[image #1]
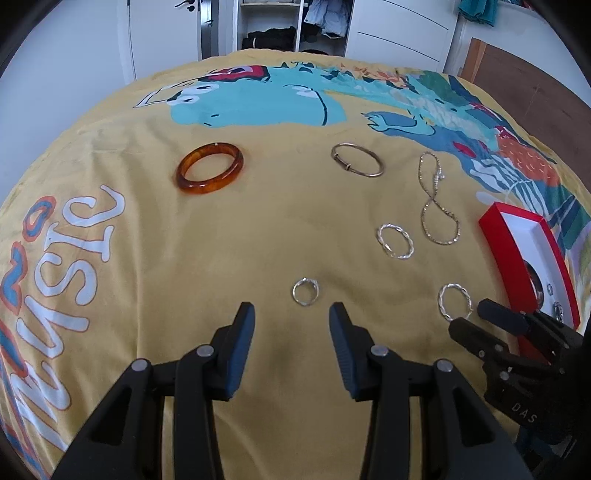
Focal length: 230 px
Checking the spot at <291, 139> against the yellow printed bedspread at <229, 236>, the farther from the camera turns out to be the spot at <291, 139>.
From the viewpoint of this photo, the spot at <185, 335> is 13 cm away.
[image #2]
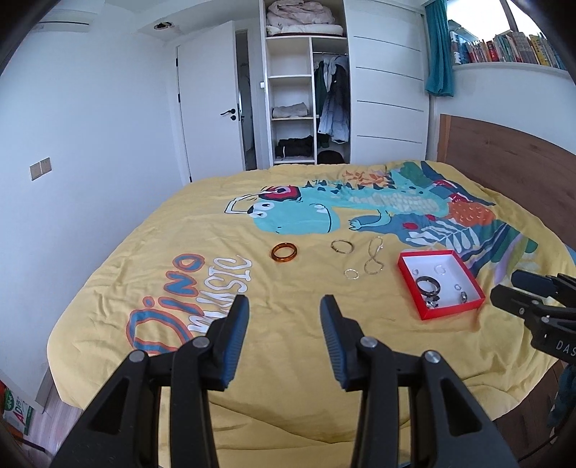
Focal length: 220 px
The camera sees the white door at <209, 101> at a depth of 176 cm.
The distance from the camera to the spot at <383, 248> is 63 cm.
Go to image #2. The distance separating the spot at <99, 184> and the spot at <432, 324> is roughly 200 cm.
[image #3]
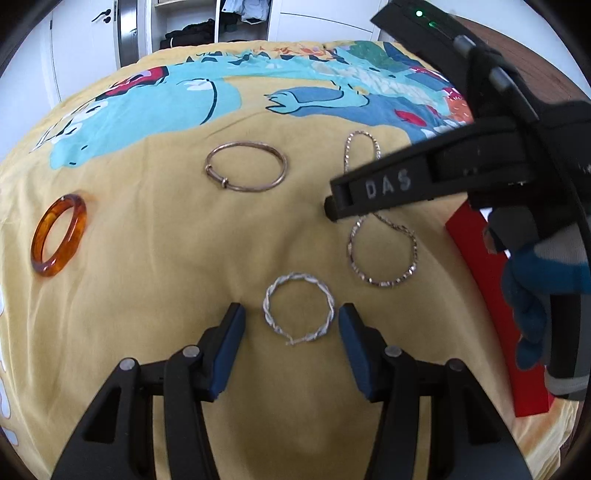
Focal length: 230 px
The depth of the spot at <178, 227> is 13 cm.
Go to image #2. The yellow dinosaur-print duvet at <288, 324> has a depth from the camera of 43 cm.
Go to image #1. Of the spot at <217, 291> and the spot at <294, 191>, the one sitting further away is the spot at <294, 191>.
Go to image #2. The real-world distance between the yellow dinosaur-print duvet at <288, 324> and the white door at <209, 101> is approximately 218 cm.
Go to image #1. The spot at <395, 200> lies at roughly 22 cm from the camera.
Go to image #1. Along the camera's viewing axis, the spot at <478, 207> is 23 cm out.
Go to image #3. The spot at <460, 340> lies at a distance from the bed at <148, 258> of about 21 cm.
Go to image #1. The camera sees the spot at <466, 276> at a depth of 17 cm.
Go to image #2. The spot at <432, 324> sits 39 cm from the camera.
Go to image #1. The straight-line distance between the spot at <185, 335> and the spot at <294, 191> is 16 cm.
